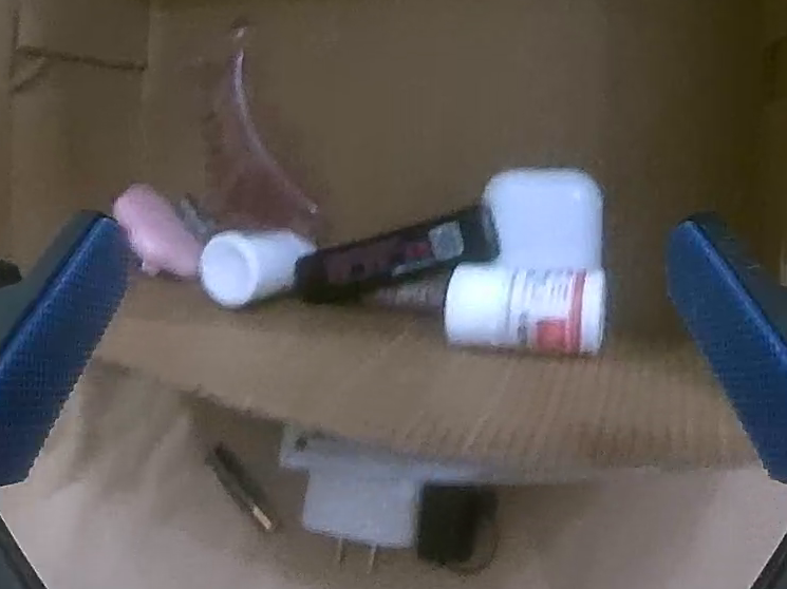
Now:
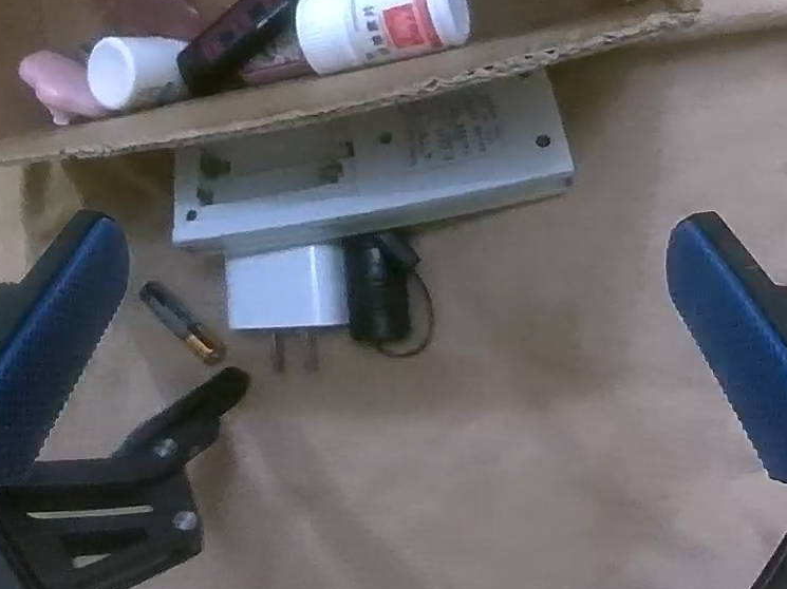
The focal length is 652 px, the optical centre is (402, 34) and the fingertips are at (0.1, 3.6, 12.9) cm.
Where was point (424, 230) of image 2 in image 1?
[509, 487]
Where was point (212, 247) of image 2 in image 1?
[303, 469]
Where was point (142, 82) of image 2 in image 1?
[259, 288]
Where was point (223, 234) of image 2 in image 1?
[318, 464]
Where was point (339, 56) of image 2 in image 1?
[479, 337]
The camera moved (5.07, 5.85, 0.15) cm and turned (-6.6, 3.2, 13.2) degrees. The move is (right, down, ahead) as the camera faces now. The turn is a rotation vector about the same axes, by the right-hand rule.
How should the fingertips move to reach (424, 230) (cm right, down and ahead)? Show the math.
Same point in image 1: (509, 487)
Lens distortion: too large to triangulate
Depth by eye ≈ 19.9 cm
Right of the camera ≈ 0.7 cm
Down from the camera ≈ 6.2 cm
Offset = (right, down, depth) − fingertips = (0.7, 6.2, 19.9) − (0.1, 3.6, 12.9) = (0.6, 2.6, 7.0) cm
Between the fingers? no
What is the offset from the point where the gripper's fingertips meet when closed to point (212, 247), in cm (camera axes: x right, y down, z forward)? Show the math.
Same point in image 1: (303, 469)
Lens distortion: too large to triangulate
Depth by eye ≈ 19.0 cm
Right of the camera ≈ -5.9 cm
Down from the camera ≈ 6.7 cm
Offset = (right, down, depth) − fingertips = (-5.9, 6.7, 19.0) − (0.1, 3.6, 12.9) = (-6.0, 3.1, 6.1) cm
Between the fingers? no
